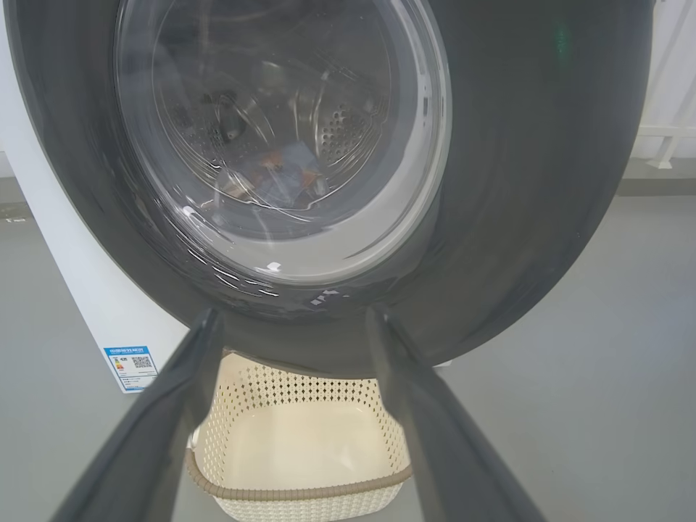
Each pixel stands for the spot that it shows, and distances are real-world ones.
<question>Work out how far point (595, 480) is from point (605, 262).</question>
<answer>65.5 centimeters.</answer>
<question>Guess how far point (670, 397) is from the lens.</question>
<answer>65.2 centimeters.</answer>
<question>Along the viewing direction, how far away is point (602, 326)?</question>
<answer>79.5 centimeters.</answer>
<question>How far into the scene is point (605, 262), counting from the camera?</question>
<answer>100.3 centimeters.</answer>
